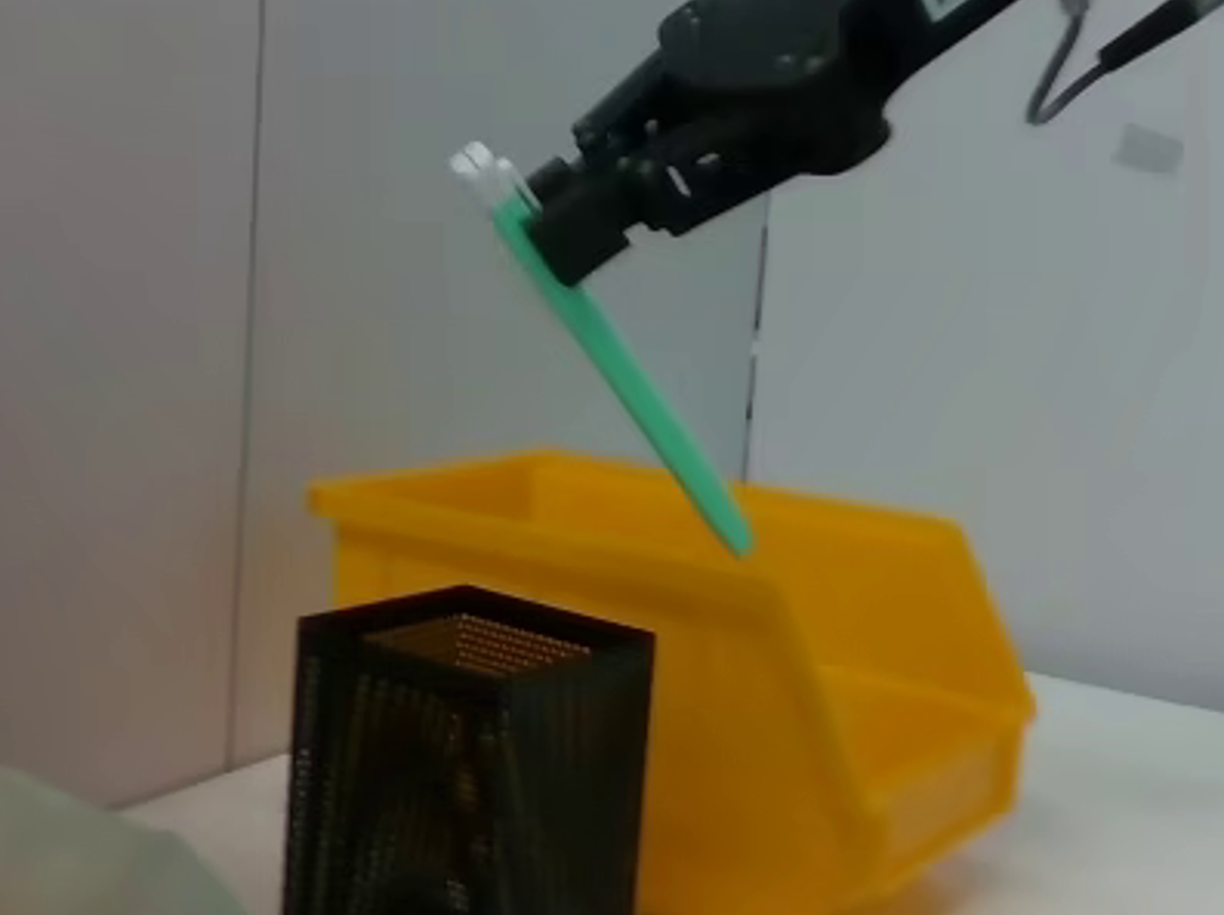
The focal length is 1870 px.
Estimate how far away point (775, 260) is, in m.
1.025
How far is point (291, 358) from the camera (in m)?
0.703
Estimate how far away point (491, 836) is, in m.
0.470
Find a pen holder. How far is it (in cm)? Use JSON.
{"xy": [473, 719], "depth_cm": 46.8}
